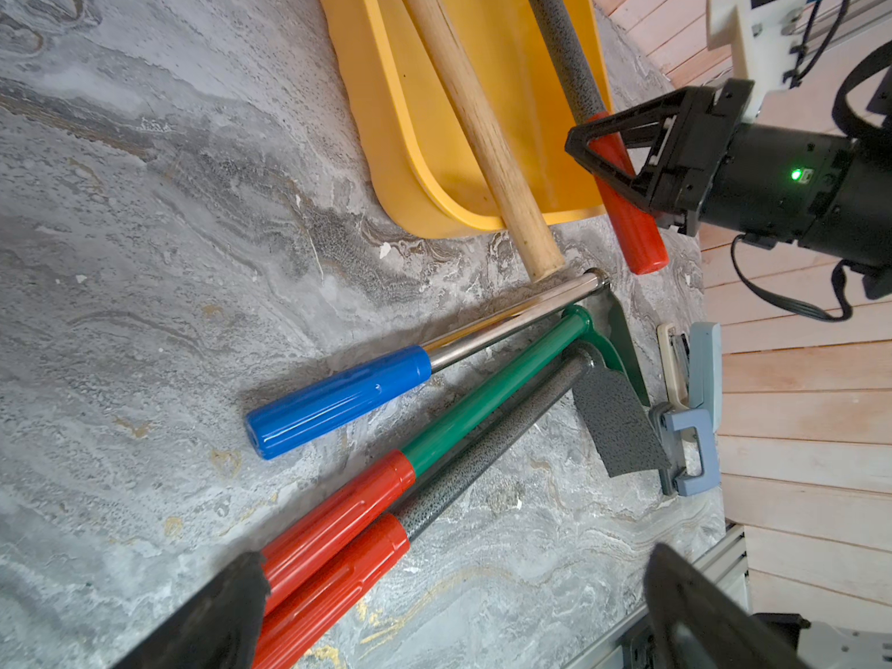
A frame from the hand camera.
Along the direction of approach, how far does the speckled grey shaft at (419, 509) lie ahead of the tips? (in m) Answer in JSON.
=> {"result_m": 0.111}
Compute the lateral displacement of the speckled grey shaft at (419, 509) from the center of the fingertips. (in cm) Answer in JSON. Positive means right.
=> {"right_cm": -2.1}
